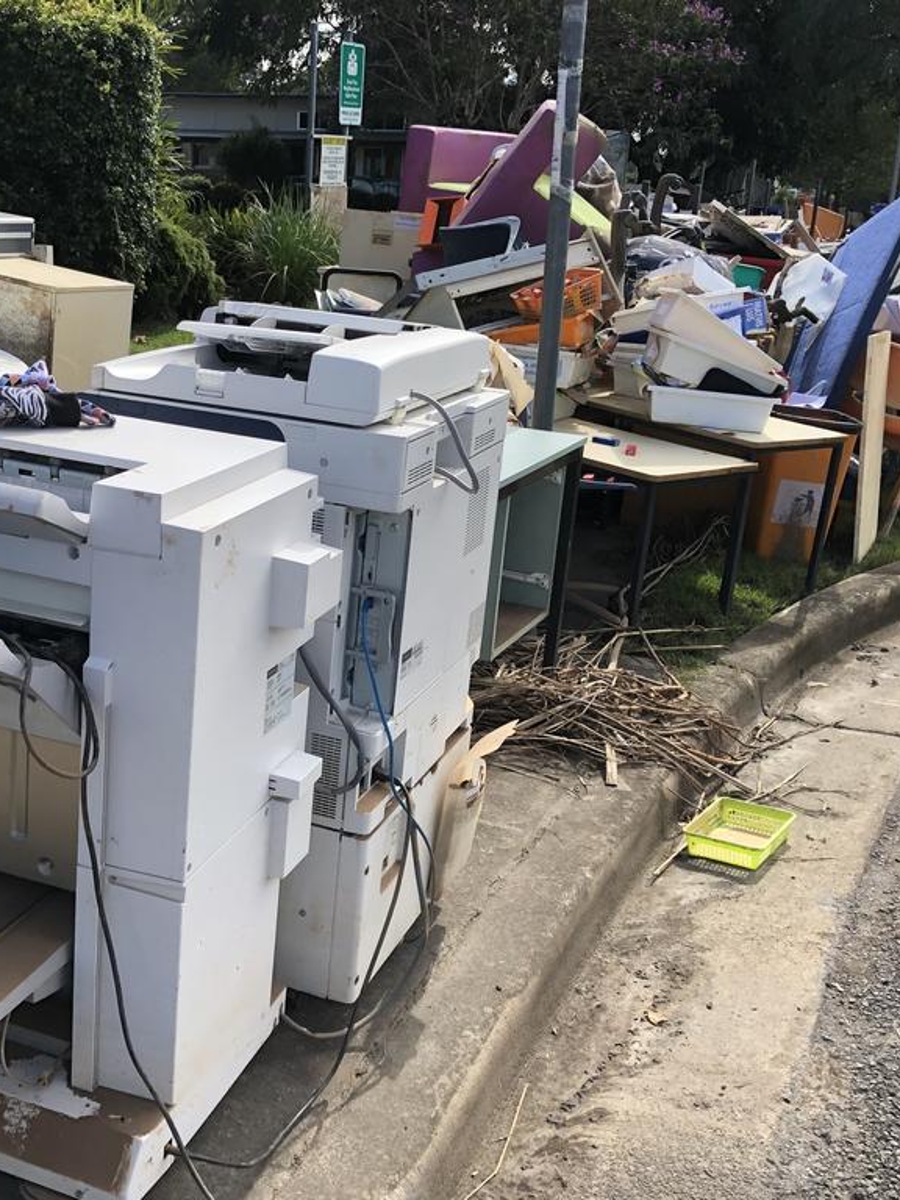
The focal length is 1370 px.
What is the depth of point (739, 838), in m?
4.543
